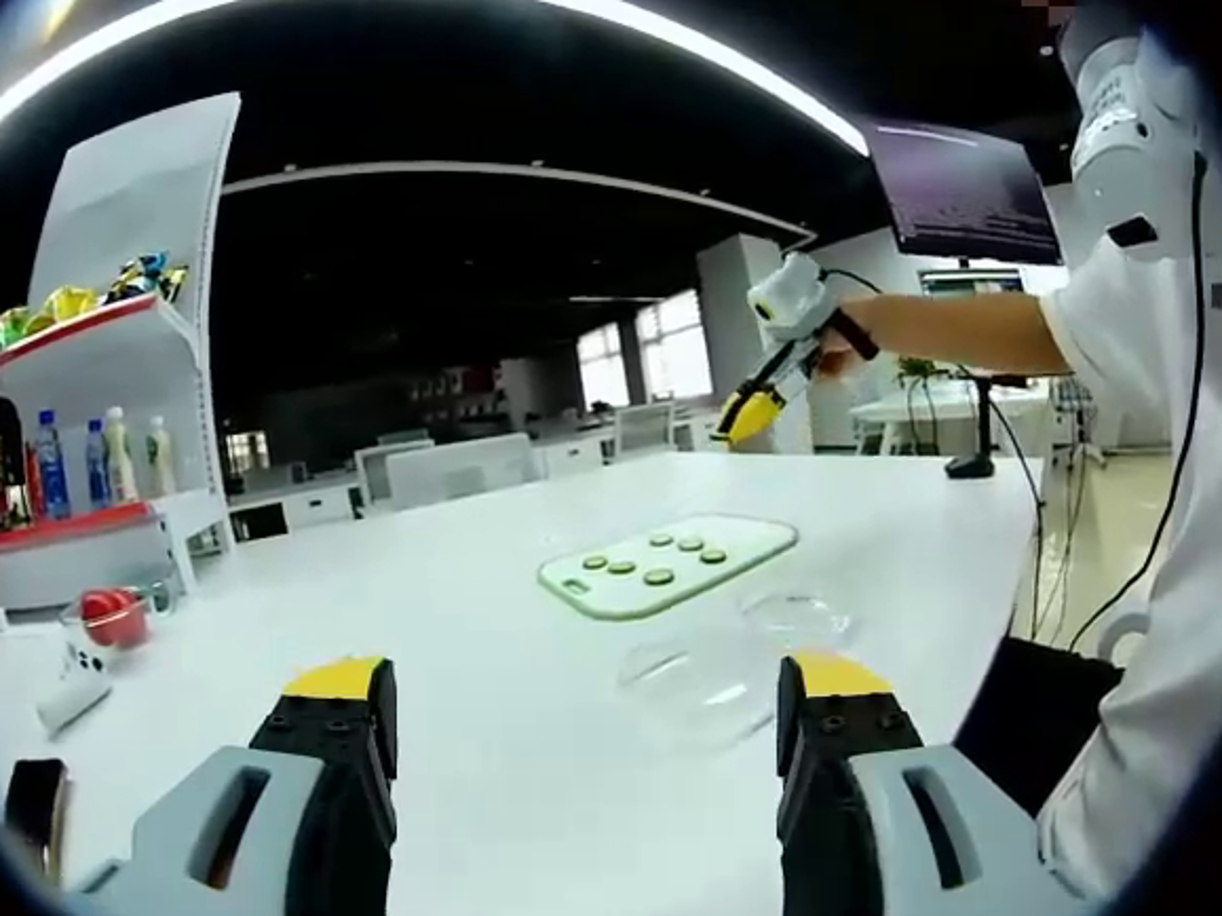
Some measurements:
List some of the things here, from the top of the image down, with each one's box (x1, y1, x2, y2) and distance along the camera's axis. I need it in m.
- white chair: [614, 401, 675, 462], 2.927 m
- white chair: [384, 433, 540, 509], 1.195 m
- white chair: [355, 439, 435, 511], 2.135 m
- white cutting board: [538, 515, 798, 621], 0.454 m
- clear glass bowl: [739, 591, 855, 654], 0.303 m
- clear glass bowl: [618, 625, 779, 751], 0.245 m

